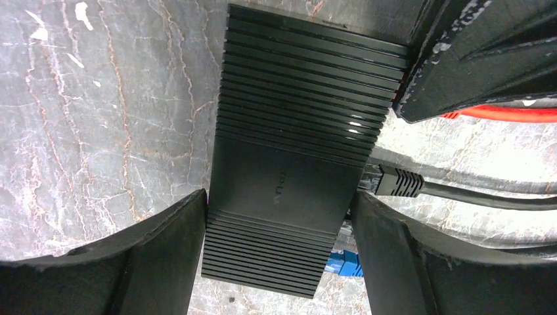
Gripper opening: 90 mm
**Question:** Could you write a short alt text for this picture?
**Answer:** A ribbed black box with cables beside it lies between two dark gripper fingers on a stained grey surface.

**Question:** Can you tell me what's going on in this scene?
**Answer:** A rectangular black object with ridges across both ends lies on a mottled, worn-looking surface, with a gripper's fingers on either side of its lower part. Cables and connectors sit along its right side, and another dark, ridged object is partly visible in the upper right corner.

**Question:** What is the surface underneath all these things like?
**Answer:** Grey, with stains and crack-like lines

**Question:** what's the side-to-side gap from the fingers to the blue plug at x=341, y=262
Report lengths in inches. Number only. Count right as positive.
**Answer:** +1.4

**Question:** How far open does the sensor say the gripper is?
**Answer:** 90 mm

